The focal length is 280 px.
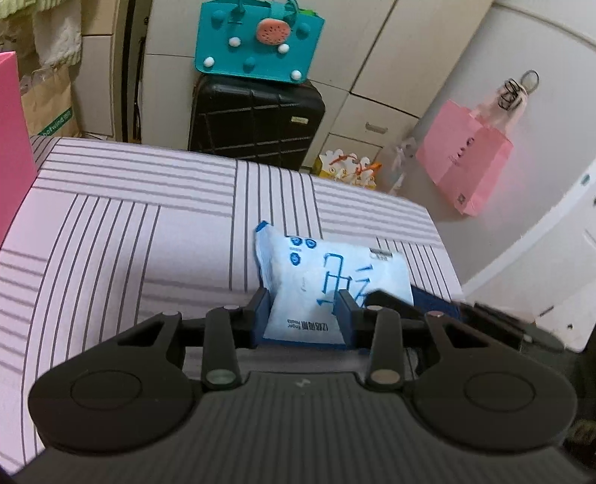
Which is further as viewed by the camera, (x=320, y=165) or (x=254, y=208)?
(x=320, y=165)

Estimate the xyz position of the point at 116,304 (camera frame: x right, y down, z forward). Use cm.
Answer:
(-10.5, 3.8, 13.6)

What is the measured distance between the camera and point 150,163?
0.671 ft

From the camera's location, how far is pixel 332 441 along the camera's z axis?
0.041 metres

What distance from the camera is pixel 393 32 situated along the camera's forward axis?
26.80 inches

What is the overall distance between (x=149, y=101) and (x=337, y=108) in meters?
0.670

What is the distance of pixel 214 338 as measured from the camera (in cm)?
8.1

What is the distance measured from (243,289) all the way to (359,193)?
0.163 metres

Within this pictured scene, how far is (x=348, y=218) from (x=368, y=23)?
0.794 metres

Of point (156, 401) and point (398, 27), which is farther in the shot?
point (398, 27)

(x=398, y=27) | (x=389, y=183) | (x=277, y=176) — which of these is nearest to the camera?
(x=277, y=176)

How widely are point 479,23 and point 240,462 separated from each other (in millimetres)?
1222

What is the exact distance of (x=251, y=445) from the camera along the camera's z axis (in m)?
0.039

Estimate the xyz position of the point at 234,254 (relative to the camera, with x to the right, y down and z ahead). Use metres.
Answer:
(-0.043, 0.008, 0.187)

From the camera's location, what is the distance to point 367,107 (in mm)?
934

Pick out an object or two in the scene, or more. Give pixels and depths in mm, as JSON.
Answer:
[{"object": "soft light-blue tissue pack", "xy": [335, 269], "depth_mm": 179}, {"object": "pink paper bag", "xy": [466, 164], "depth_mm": 696}, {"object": "striped bed cover", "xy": [129, 223], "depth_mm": 168}]

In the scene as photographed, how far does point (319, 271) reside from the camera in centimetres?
17.4

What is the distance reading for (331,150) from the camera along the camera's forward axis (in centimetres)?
109.6
